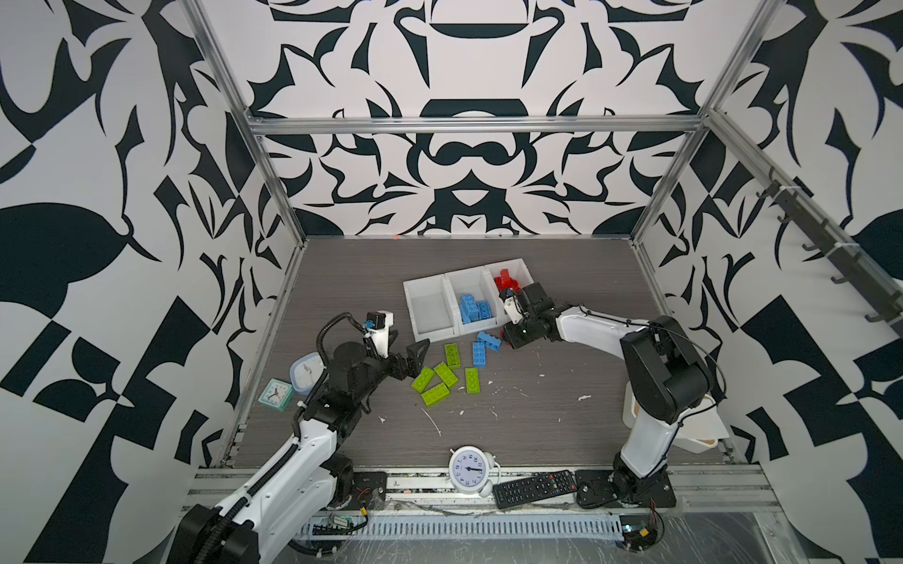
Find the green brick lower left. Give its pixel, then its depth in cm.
(435, 395), 87.3 cm
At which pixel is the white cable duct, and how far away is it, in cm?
(491, 525), 71.9 cm
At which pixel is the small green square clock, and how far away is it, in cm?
(277, 393), 87.1 cm
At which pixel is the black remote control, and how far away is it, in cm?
(510, 493), 73.5 cm
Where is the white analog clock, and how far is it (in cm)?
(470, 466), 76.3 cm
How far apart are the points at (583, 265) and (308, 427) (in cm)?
98.9
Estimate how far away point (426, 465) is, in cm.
79.2
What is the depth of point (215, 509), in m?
0.43
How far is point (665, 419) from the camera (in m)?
0.50
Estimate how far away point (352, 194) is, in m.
1.15
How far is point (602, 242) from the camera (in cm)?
125.4
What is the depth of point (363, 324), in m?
0.69
